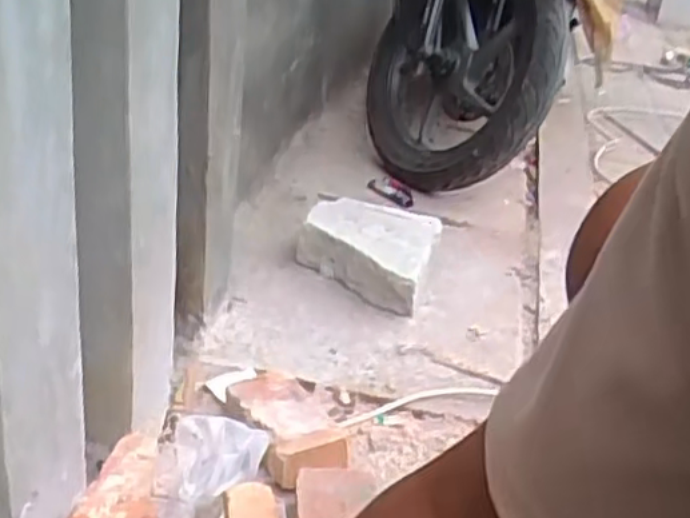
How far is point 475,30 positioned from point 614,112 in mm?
978

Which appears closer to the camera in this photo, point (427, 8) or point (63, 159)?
point (63, 159)

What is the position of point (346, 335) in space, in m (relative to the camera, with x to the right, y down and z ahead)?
(0.002, 0.102, 1.123)

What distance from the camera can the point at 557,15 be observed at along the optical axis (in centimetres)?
149.3

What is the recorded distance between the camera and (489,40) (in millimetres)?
1688

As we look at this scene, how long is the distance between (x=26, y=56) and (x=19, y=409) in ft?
0.812

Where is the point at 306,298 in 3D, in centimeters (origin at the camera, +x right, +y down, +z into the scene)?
(-5.4, 5.5, 119.4)

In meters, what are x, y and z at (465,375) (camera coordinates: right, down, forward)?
(0.152, 0.147, 1.066)

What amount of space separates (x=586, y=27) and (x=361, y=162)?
918 millimetres

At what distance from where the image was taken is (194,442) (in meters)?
0.733

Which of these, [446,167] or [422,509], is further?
[446,167]

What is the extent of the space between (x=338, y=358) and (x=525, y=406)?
782mm

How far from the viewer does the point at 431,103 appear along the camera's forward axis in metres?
1.738

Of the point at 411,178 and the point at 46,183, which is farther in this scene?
the point at 411,178

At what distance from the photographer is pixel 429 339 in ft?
3.738

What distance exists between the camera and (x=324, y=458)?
0.847 meters

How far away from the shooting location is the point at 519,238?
5.042ft

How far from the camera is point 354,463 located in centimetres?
89.8

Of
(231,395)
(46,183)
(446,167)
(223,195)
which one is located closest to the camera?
(46,183)

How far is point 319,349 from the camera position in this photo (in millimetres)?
1099

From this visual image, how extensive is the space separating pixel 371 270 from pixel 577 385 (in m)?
0.912

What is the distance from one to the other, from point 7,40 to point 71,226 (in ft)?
0.526

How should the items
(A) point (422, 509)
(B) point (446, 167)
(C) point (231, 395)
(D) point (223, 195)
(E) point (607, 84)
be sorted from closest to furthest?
(A) point (422, 509) → (C) point (231, 395) → (D) point (223, 195) → (B) point (446, 167) → (E) point (607, 84)
